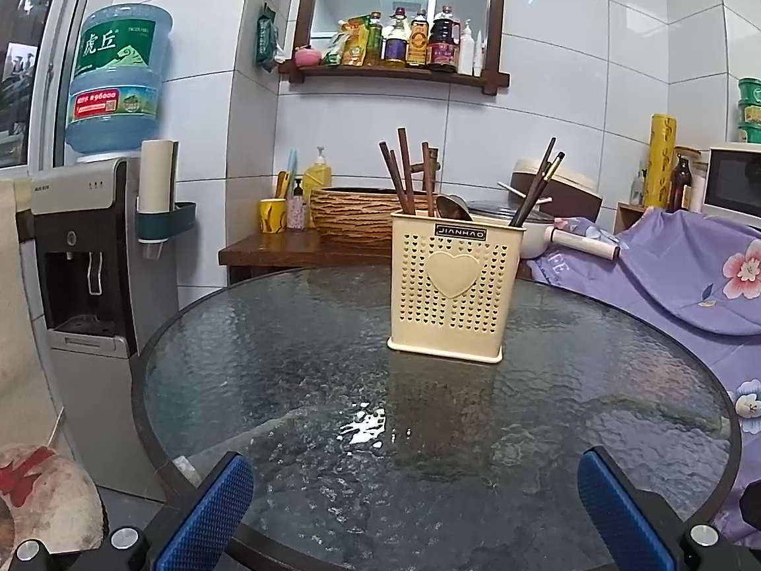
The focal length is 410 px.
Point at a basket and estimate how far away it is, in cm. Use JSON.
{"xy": [451, 268], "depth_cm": 42.3}
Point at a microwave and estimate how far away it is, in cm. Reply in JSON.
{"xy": [745, 182], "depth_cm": 79.4}
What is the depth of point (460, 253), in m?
0.41
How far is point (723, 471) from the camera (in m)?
0.28
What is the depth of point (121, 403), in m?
0.83
